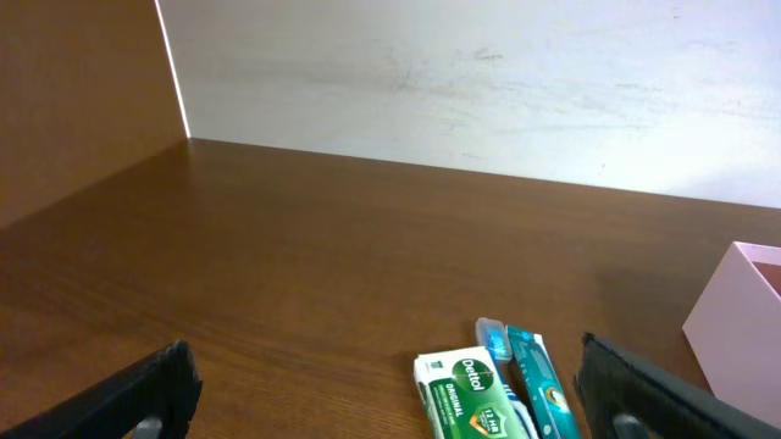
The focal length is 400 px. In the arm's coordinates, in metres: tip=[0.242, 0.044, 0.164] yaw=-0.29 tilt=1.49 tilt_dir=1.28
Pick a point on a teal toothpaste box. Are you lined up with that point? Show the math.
Teal toothpaste box: pixel (541, 382)
Going straight down, the gripper lands: below the picture
Offset right in the picture ≈ 0.108 m
Offset up in the picture ≈ 0.111 m
Picture right, in the arm's axes = (cos(yaw), sin(yaw)) = (cos(-0.29), sin(-0.29)) = (0.958, -0.286)
Picture up, in the arm's axes = (-sin(yaw), cos(yaw)) = (0.286, 0.958)
Move = offset right × picture right + offset up × picture up = 0.108 × (0.958, -0.286) + 0.111 × (0.286, 0.958) = (0.135, 0.075) m
Target = tip + move = (0.242, 0.044) + (0.135, 0.075) = (0.377, 0.119) m
Distance to move = √(0.135² + 0.075²) = 0.154 m
Lined up (within 0.02 m)? 0.154 ≥ 0.02, so no
